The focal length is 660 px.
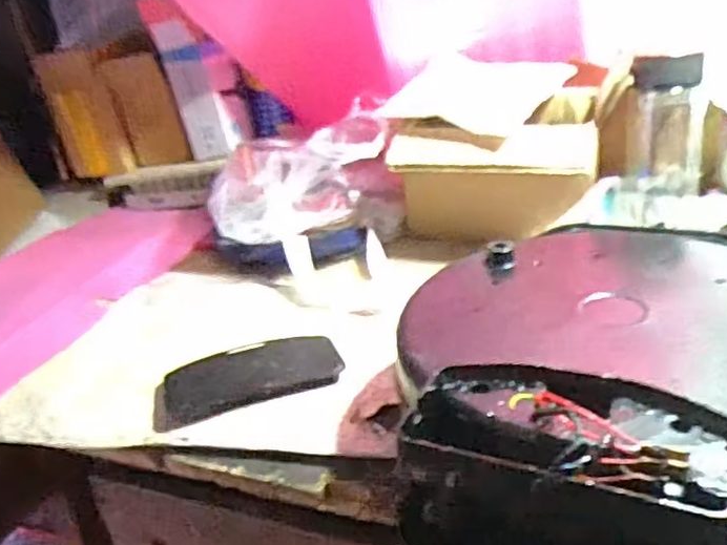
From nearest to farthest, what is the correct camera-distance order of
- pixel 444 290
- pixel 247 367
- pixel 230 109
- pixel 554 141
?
pixel 444 290
pixel 247 367
pixel 554 141
pixel 230 109

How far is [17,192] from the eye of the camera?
1.070 meters

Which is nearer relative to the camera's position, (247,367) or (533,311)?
(533,311)

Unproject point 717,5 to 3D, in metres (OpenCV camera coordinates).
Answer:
(0.422, -0.318, 0.824)

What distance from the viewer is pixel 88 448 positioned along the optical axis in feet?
1.767

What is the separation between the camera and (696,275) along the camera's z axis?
0.505 meters

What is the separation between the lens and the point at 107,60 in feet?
3.396

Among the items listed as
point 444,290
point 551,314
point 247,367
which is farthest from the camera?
point 247,367

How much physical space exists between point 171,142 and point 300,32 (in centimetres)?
35.8

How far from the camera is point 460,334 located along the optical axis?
1.530ft

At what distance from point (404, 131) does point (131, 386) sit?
1.328 feet

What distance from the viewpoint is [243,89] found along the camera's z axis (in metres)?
1.018

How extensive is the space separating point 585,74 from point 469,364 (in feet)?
1.822

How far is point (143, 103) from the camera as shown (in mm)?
1086

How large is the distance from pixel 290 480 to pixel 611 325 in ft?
0.836

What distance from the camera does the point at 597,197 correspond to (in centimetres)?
70.8

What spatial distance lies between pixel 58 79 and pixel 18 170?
6.46 inches

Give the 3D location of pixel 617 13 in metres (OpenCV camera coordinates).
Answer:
(0.312, -0.319, 0.845)

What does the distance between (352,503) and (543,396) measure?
176 millimetres

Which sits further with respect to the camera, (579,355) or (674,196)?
(674,196)

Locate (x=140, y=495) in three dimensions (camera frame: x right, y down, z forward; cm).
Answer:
(-21.3, 21.3, 62.1)

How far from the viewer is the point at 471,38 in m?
0.871

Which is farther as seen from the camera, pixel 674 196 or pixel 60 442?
pixel 674 196
